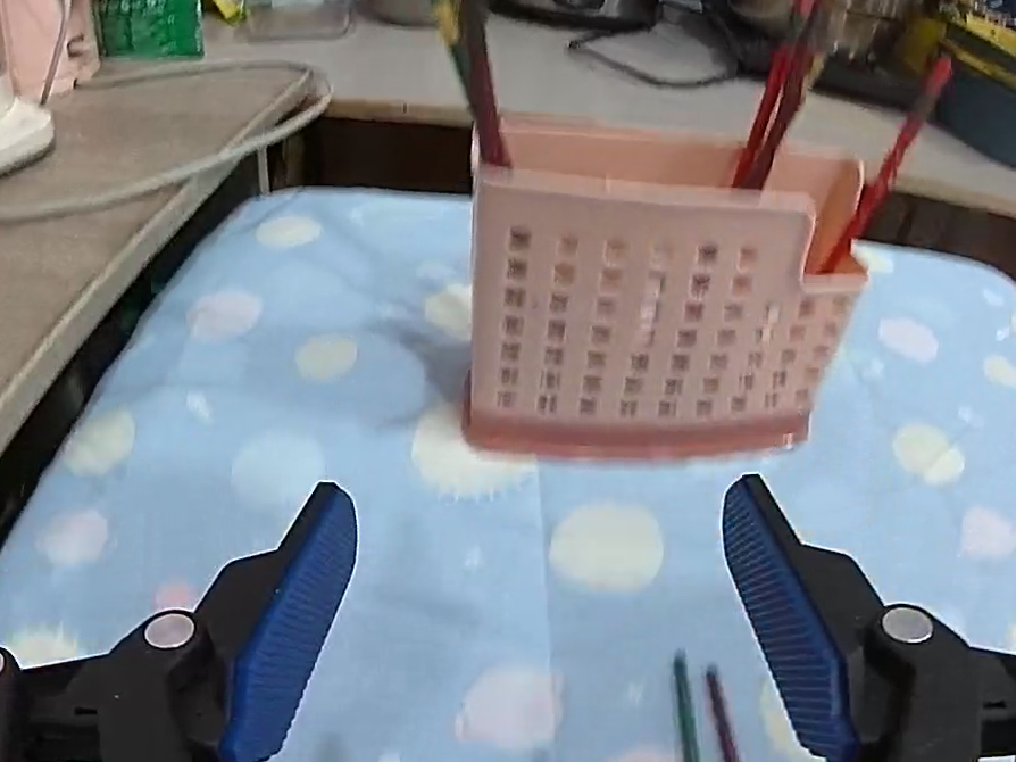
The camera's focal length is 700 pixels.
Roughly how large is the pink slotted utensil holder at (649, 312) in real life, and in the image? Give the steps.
Real size ~ 15.6 cm
Opposite edges: (658, 457), (676, 134)
Apparent size = sqrt((676 - 658)**2 + (457 - 134)**2) = 324 px
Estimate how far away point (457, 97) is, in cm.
62.9
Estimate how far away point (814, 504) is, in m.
0.322
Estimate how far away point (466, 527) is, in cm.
29.8
